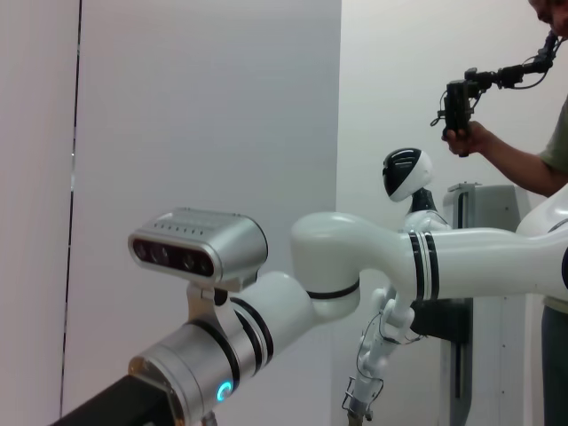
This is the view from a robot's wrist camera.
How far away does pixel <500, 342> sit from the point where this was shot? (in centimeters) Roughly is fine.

Roughly 190 centimeters.

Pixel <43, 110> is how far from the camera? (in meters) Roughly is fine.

Roughly 0.76 meters.

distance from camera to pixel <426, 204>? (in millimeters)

Roughly 2075 millimeters.

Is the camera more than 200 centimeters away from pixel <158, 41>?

No.

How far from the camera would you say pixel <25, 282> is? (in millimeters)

Roughly 722 millimeters.

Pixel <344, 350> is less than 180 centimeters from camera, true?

No.

